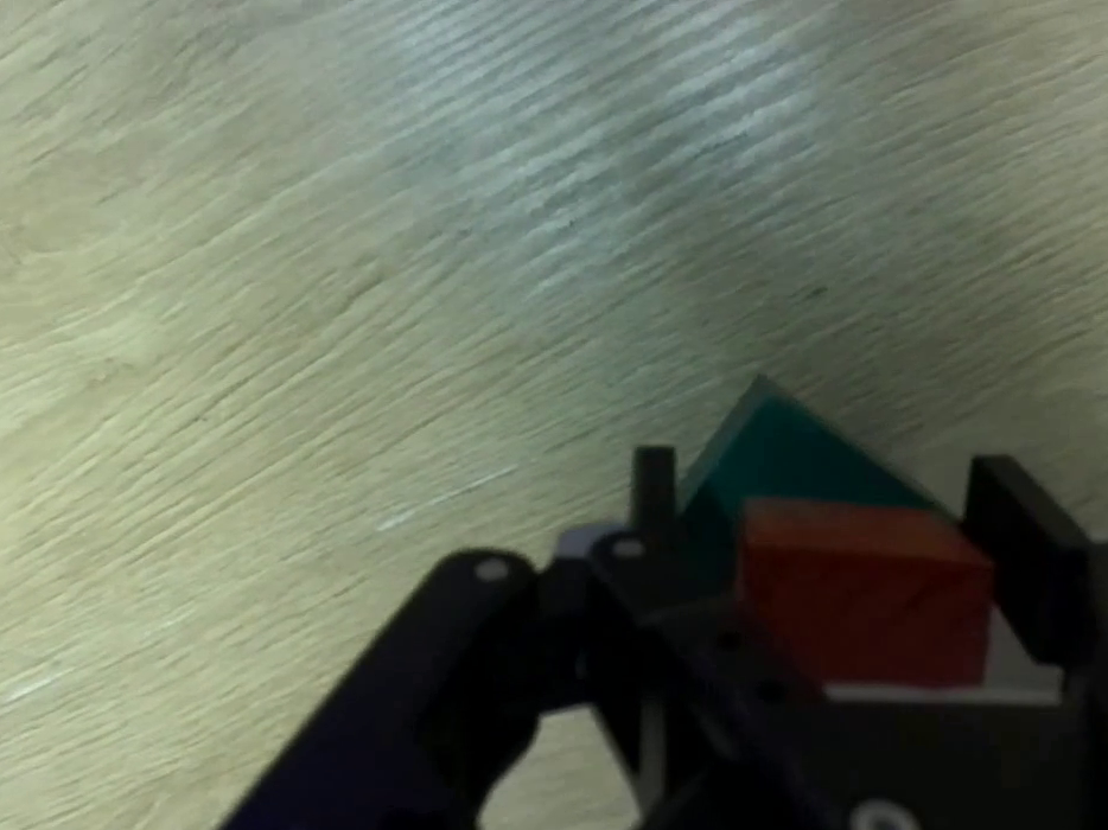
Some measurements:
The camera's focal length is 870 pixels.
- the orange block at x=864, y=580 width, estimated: 43 mm
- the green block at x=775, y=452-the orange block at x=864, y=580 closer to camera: the orange block
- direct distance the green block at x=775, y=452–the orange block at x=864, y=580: 36 mm
